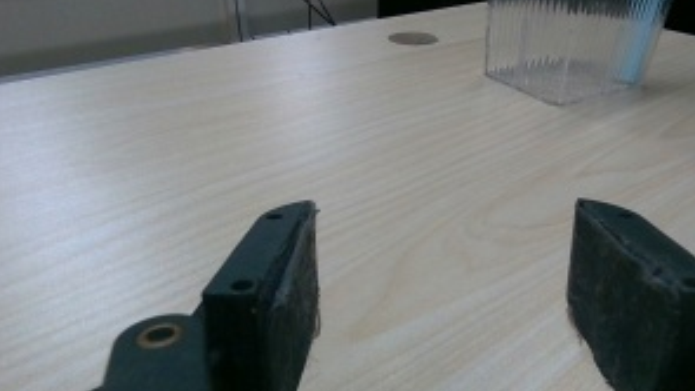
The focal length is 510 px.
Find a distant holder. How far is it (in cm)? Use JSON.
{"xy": [578, 12], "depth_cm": 31.1}
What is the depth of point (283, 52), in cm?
43.9
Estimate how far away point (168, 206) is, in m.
0.230
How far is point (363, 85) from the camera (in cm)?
37.4
